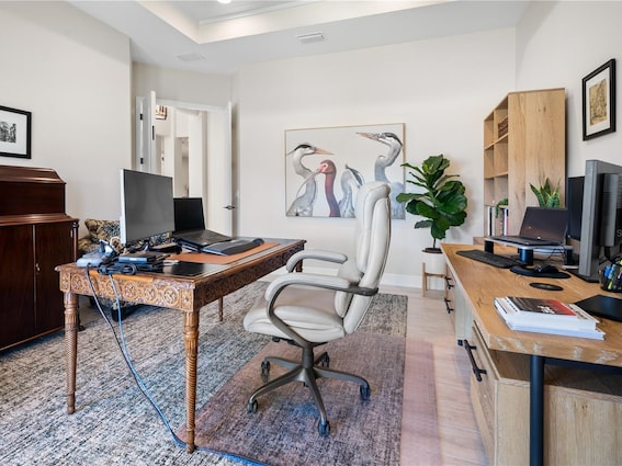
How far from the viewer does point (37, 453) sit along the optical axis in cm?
134

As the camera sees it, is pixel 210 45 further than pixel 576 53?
Yes

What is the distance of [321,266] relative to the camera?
451 cm

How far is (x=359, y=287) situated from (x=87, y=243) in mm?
2821

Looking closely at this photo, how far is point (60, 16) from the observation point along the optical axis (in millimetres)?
3057

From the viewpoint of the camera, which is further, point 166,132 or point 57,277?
point 166,132

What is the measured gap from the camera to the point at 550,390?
96cm

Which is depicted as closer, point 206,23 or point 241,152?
point 206,23

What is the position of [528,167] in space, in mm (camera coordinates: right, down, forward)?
(1630, -495, 2539)

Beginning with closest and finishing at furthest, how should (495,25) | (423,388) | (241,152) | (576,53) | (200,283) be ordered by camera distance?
(200,283) < (423,388) < (576,53) < (495,25) < (241,152)

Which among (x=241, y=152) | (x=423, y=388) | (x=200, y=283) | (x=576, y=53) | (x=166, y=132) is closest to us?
(x=200, y=283)

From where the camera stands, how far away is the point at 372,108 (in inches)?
161

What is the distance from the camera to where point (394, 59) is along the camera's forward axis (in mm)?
3980

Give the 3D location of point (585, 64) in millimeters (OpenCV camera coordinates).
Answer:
(1746, -1076, 2160)

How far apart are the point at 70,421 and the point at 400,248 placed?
136 inches

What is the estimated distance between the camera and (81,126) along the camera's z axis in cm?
329

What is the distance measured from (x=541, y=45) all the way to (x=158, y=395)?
12.6ft

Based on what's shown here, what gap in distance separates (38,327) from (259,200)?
283 centimetres

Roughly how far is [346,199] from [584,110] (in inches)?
96.3

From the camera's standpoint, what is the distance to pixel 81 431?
1.47 m

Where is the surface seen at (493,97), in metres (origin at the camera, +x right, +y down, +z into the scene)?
(1.99, -1.49, 3.70)

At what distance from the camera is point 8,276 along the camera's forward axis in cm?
216

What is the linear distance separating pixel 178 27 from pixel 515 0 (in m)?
3.33
